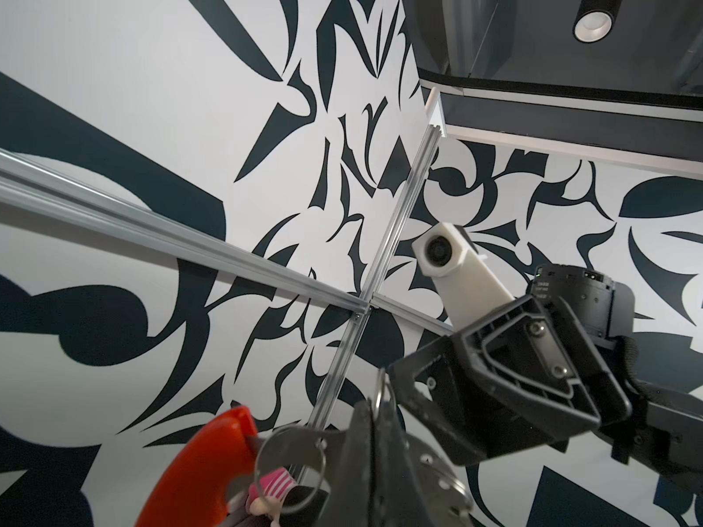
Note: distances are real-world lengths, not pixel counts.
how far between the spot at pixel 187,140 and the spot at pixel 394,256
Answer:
0.579 m
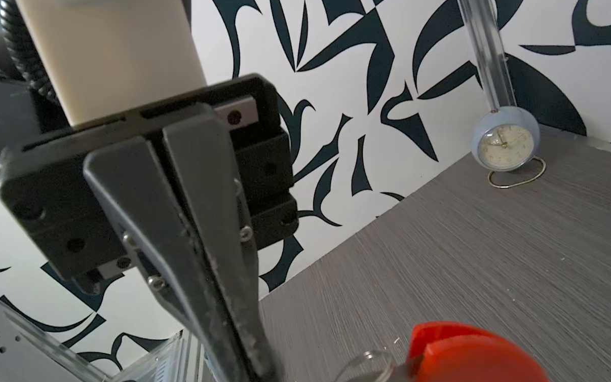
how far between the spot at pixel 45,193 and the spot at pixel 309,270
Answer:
0.573 m
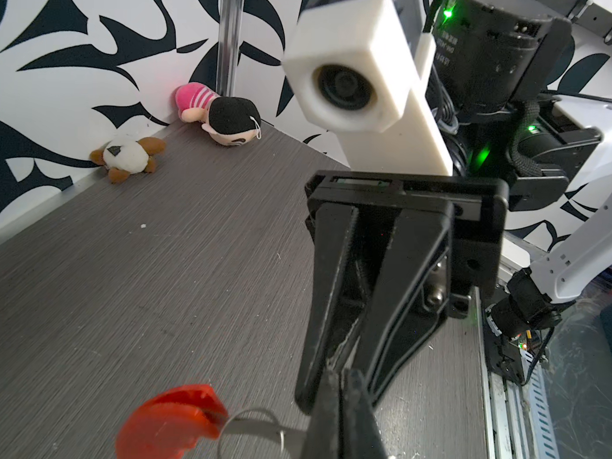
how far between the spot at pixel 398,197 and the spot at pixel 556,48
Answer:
0.125 m
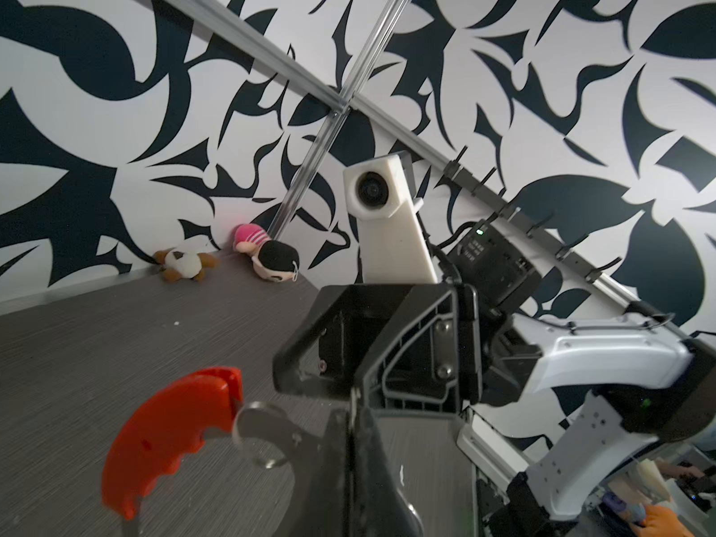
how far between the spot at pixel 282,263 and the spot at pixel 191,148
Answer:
0.291 m
